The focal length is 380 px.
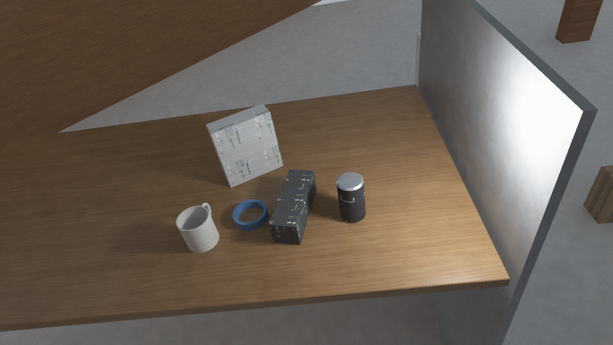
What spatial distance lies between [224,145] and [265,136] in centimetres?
12.1

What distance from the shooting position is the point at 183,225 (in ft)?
3.21

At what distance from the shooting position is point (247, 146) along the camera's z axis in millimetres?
1089

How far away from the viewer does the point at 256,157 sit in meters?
1.12

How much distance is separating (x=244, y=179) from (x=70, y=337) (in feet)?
4.57

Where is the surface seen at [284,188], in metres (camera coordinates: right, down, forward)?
(-0.059, 0.042, 1.004)

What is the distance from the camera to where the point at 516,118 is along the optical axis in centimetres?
70.9

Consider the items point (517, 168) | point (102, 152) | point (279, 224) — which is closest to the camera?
point (517, 168)

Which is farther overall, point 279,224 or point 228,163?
point 228,163

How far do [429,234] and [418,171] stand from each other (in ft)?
0.75

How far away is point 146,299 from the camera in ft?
2.91

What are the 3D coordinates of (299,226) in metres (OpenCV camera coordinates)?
(-0.017, 0.131, 0.926)

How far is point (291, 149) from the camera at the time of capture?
124.5 cm

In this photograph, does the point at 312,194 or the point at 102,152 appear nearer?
the point at 312,194

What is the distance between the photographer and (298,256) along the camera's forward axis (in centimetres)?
91.8

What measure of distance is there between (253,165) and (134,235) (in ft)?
1.25

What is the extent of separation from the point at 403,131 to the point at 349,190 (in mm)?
435

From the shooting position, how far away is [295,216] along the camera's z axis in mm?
922

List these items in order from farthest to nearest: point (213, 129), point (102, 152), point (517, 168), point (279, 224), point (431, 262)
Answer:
point (102, 152), point (213, 129), point (279, 224), point (431, 262), point (517, 168)

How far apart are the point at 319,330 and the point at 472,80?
123.9 cm

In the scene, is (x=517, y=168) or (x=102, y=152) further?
(x=102, y=152)

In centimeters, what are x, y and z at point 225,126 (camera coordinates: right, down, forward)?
(-22.1, -12.4, 103.4)

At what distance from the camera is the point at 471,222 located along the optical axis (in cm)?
91.7
